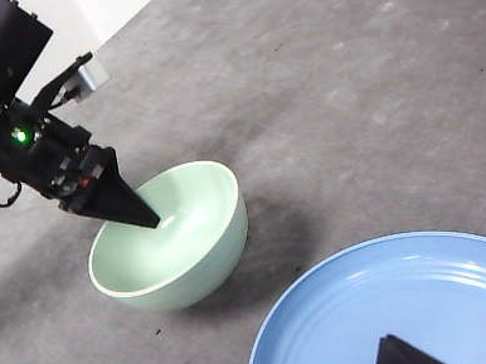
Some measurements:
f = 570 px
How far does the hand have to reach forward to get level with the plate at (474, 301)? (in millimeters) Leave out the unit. 202
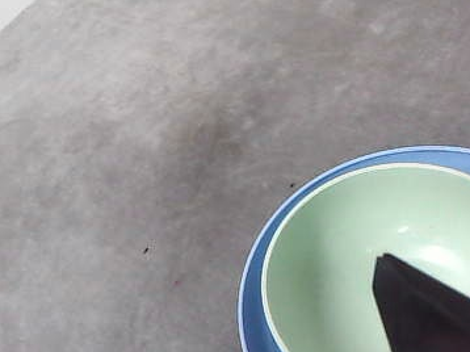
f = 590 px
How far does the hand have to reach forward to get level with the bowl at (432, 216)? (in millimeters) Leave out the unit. 193
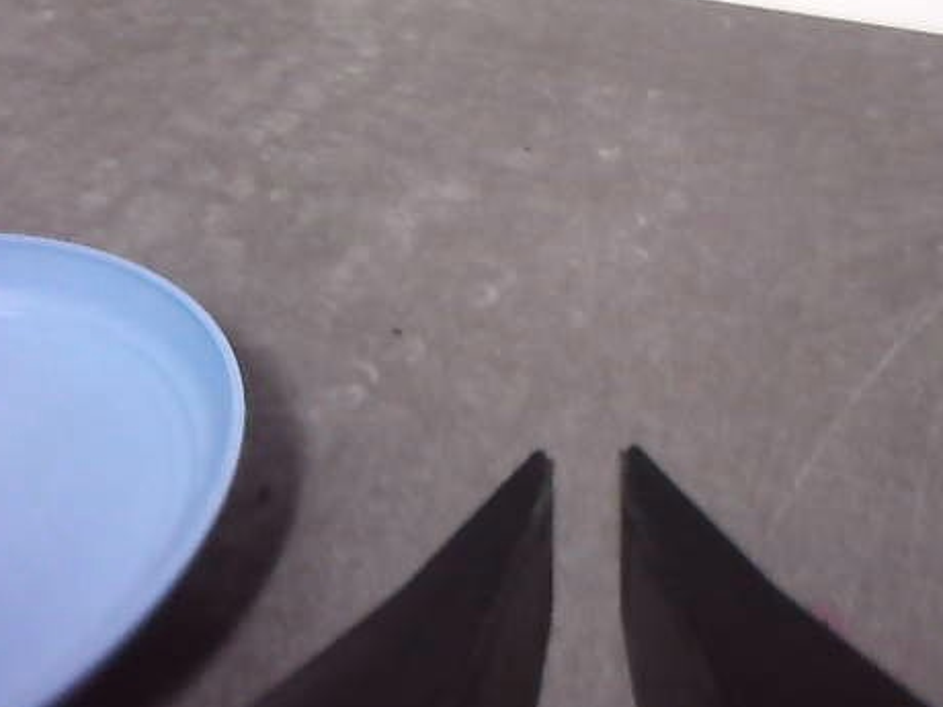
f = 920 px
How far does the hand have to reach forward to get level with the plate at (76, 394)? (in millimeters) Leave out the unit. 144
